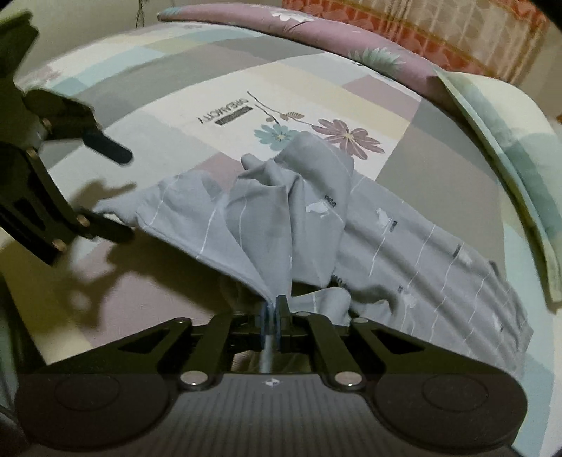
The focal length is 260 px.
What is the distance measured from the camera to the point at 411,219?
0.863ft

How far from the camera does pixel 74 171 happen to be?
23.1cm

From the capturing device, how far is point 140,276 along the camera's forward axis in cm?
18.5

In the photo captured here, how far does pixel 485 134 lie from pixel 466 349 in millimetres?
551

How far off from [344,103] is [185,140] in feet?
1.009

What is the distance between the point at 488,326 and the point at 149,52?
84.7 cm

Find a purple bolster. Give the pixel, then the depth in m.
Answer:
(316, 31), 0.661 m

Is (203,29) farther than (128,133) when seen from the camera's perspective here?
Yes

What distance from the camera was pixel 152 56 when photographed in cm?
46.0

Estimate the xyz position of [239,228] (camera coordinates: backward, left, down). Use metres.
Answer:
(-0.161, 0.023, -0.008)

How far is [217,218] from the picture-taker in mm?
159

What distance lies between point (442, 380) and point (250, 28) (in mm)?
1092

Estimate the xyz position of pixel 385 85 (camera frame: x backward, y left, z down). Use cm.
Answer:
(-58.3, -29.8, -42.7)

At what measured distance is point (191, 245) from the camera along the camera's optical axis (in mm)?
145

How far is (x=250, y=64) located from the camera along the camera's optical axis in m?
0.476

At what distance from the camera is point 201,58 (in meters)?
0.468

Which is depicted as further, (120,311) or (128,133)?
(128,133)

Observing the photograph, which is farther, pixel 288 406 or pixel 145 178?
pixel 145 178
